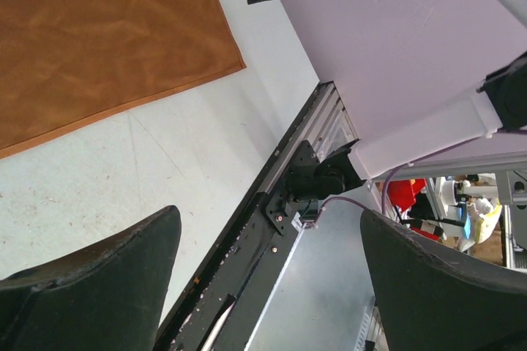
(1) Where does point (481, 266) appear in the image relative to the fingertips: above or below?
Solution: below
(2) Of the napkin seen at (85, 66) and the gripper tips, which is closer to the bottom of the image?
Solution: the gripper tips
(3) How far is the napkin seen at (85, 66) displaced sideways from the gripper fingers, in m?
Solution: 0.200m to the left
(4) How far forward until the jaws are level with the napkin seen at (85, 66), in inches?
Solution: about 8.9in
